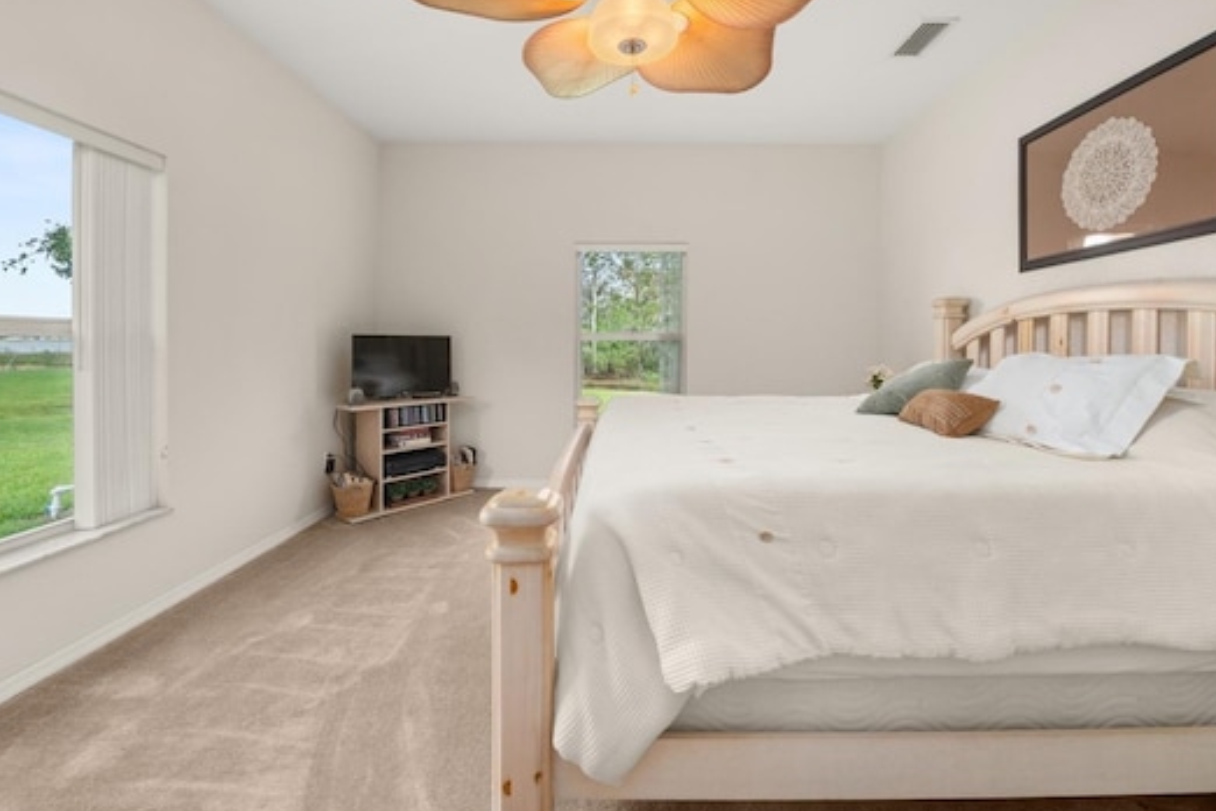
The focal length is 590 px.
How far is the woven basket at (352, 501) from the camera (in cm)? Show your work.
Endpoints: (352, 477), (352, 519)
Actual span ~ 25.8 cm
Span in the image = 519 - 477 = 42 px
Distance from the camera = focal length * actual span / span in the image = 590 * 25.8 / 42 = 362.4 cm
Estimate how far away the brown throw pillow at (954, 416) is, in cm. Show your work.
Endpoints: (904, 405), (990, 420)
Actual span ~ 28.9 cm
Span in the image = sqrt((990 - 904)**2 + (420 - 405)**2) = 87 px
Distance from the camera = focal length * actual span / span in the image = 590 * 28.9 / 87 = 196.0 cm
